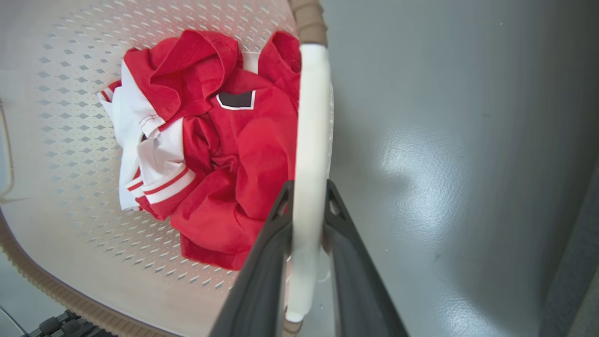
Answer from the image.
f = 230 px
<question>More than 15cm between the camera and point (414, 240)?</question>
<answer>Yes</answer>
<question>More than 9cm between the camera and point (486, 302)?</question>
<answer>Yes</answer>
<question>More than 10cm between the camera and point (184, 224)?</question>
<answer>Yes</answer>
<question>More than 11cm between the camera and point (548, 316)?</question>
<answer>Yes</answer>
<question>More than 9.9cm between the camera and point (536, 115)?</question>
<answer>Yes</answer>
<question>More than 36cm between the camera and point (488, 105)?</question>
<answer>No</answer>
